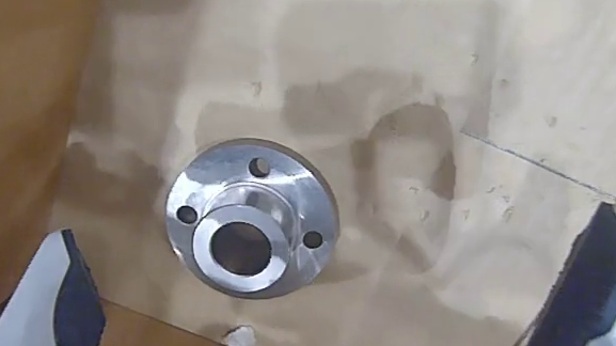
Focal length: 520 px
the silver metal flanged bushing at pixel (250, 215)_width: 2.2 inches.
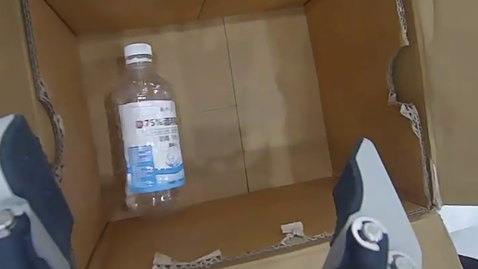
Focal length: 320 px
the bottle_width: 2.4 inches.
